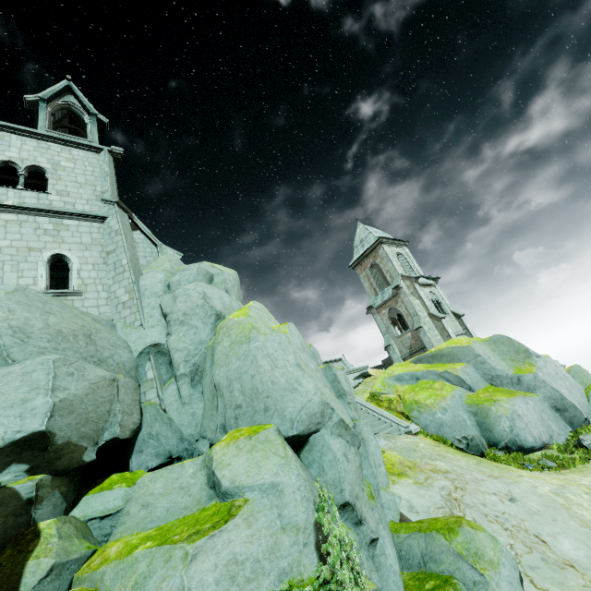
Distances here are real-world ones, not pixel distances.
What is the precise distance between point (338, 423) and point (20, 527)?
6.53 m

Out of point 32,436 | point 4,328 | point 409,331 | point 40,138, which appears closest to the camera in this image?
point 32,436

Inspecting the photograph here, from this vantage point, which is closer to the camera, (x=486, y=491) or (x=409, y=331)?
(x=486, y=491)

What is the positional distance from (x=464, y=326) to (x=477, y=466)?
22009 millimetres

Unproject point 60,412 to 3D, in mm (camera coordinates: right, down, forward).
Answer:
(-4884, 2427, 6141)

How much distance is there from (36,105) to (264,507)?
22756mm

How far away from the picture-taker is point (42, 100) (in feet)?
53.8

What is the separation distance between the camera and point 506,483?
1035 centimetres

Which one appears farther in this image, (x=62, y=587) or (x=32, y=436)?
(x=32, y=436)

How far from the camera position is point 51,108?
662 inches

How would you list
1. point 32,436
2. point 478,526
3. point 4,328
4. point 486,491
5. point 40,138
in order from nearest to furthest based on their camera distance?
point 32,436 < point 4,328 < point 478,526 < point 486,491 < point 40,138

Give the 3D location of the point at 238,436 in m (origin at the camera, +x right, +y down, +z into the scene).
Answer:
(-1.28, 3.16, 6.64)

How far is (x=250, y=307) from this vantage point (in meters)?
10.1

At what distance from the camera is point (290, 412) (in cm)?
716

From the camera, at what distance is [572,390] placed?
18.3 m

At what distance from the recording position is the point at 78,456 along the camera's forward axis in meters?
6.67

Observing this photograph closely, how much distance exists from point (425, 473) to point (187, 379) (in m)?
9.23

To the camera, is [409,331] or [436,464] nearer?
[436,464]

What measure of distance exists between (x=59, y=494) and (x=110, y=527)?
4.50 feet

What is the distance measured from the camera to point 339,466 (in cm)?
696

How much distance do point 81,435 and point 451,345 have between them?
883 inches

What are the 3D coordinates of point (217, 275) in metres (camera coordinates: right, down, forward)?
(-3.58, -0.91, 13.55)

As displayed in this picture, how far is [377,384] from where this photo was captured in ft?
67.8
